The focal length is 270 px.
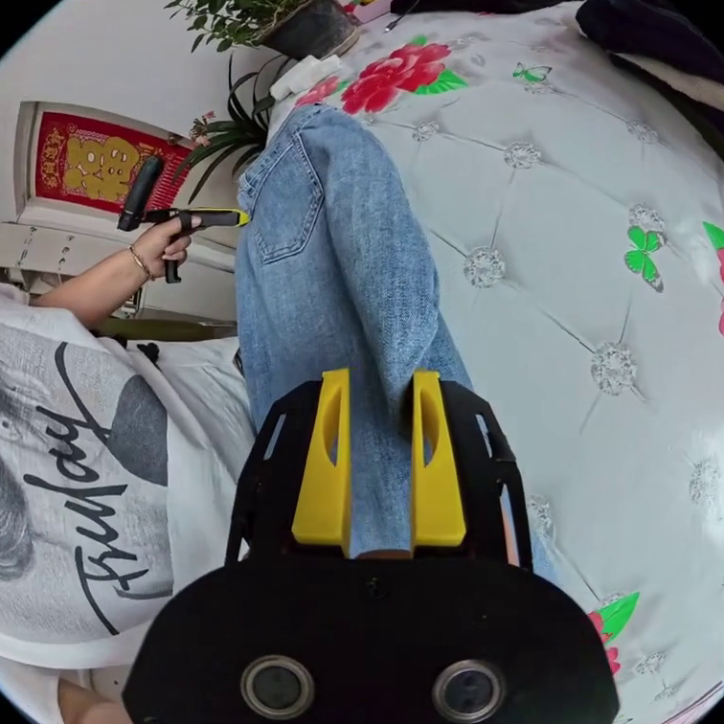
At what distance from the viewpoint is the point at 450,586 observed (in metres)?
0.040

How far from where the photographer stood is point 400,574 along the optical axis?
0.044 m

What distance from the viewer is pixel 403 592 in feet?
0.132

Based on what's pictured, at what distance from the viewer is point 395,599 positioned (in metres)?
0.039

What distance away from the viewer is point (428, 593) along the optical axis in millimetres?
40

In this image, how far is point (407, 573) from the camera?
44 millimetres

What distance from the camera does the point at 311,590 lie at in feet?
0.134

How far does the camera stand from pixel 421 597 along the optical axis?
0.128ft

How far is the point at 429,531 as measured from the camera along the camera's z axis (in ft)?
0.188

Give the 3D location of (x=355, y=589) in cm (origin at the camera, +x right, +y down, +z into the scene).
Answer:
(-0.1, 4.4, 4.1)
